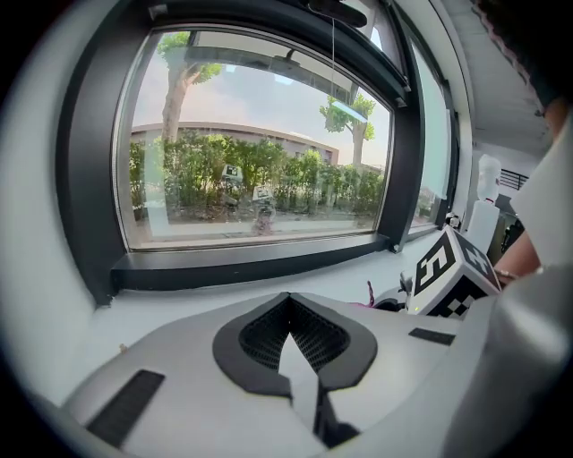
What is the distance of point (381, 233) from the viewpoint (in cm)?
52.2

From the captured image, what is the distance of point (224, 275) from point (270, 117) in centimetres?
36.9

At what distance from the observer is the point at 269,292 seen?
255 mm

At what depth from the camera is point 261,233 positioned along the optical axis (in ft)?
1.17

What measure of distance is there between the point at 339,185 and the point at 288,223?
0.21m

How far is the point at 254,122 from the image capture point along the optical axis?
261mm

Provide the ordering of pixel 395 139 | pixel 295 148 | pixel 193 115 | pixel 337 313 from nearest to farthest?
pixel 337 313, pixel 193 115, pixel 295 148, pixel 395 139

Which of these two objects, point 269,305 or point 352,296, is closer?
point 269,305

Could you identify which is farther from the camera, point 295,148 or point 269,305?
point 295,148

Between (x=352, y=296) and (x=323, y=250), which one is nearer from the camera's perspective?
(x=352, y=296)

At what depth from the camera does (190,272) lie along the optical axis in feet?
0.70

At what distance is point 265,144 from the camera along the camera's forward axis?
28.9 centimetres

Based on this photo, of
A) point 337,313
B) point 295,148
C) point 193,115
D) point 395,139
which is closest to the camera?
point 337,313

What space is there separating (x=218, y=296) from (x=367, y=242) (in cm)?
45.5

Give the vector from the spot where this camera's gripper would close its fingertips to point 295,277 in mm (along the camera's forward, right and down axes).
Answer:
(198, 9, 66)

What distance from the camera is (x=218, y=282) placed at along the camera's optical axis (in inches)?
9.60

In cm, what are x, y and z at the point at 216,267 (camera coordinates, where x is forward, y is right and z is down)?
(23.4, -13.6, 7.7)

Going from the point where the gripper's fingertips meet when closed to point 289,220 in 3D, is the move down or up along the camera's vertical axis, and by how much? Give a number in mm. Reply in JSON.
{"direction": "up", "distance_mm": 73}

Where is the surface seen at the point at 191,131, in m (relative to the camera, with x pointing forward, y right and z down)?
(0.215, -0.206, -0.206)

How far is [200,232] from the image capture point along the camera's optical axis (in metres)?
0.29

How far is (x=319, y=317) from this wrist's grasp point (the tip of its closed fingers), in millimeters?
41

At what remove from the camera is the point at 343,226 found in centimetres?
47.9

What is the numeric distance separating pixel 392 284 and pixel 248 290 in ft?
1.20

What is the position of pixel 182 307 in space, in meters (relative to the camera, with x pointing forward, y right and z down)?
(0.181, -0.185, 0.140)

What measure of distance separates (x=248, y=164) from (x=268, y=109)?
145 mm

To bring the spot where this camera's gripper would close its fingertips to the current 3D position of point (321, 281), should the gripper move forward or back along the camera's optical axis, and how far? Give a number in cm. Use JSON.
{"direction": "forward", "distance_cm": 19.3}

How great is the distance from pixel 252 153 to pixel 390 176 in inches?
21.33
